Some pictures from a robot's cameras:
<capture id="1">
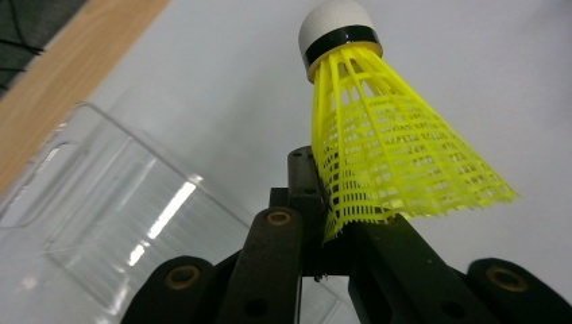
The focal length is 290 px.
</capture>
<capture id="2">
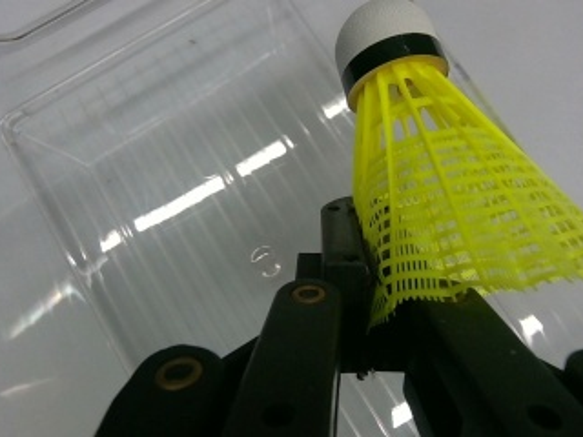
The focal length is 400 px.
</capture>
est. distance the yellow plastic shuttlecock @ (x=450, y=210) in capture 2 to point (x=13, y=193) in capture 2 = 7.9 inches
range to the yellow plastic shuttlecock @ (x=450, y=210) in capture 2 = 2.9 inches
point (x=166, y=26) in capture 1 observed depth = 11.7 inches
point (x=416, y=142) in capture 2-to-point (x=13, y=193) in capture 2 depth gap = 4.4 inches
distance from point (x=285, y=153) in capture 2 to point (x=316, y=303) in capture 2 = 4.8 inches
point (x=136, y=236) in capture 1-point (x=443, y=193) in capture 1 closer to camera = Point (x=443, y=193) in capture 1
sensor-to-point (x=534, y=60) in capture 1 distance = 10.8 inches
